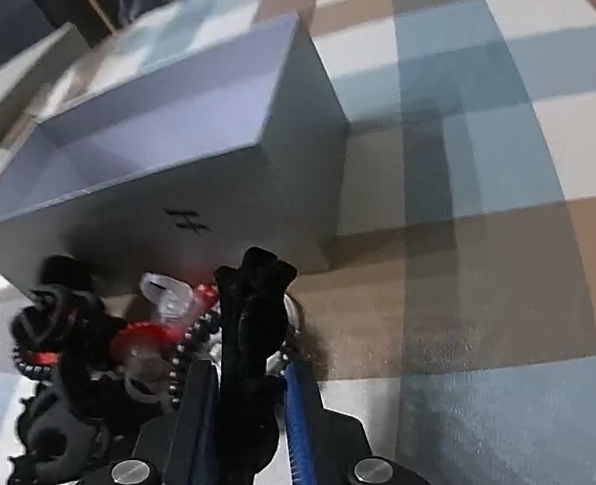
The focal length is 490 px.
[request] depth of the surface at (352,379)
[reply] 156 millimeters
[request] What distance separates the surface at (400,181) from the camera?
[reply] 206 millimeters
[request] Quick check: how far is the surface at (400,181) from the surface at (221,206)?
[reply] 80 millimeters
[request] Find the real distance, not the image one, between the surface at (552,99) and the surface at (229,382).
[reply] 190 millimeters
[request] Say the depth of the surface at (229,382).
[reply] 107 millimeters
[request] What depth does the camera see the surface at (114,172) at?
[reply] 299 millimeters
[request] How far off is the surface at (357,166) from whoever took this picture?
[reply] 223 millimeters
